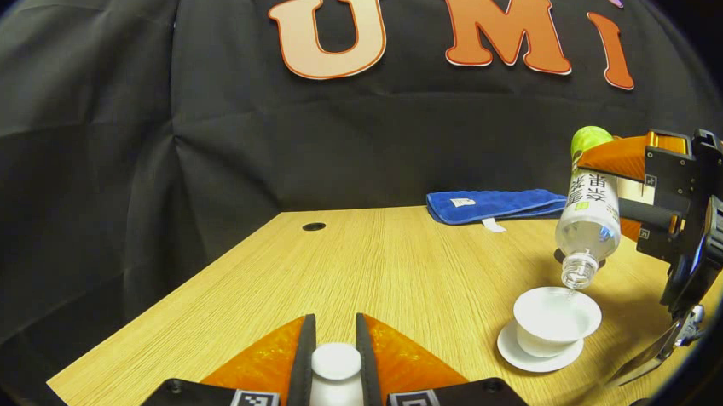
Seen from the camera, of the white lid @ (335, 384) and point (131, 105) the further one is point (131, 105).
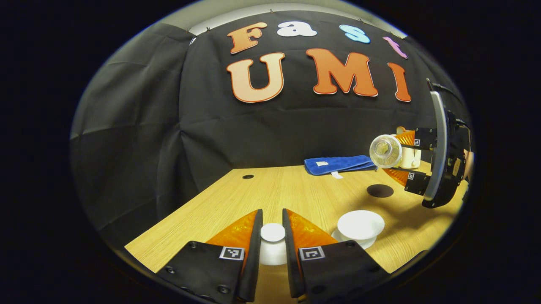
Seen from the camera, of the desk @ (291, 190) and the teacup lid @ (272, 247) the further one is the desk.
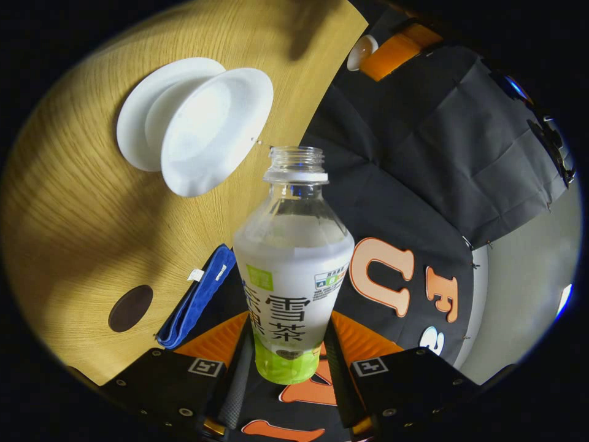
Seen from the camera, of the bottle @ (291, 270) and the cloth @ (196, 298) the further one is the cloth.
